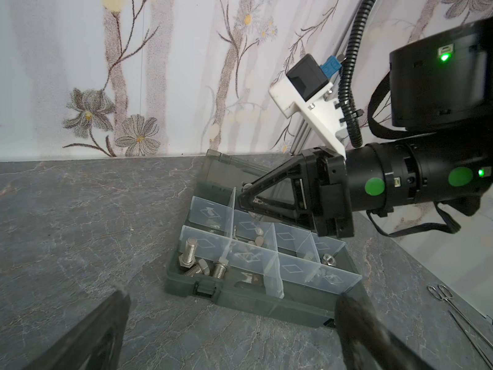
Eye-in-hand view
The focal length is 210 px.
remaining fingertip advance to the silver screw at <200, 267>: 0.141 m
the silver screw at <200, 267> side relative to gripper (left/right): left
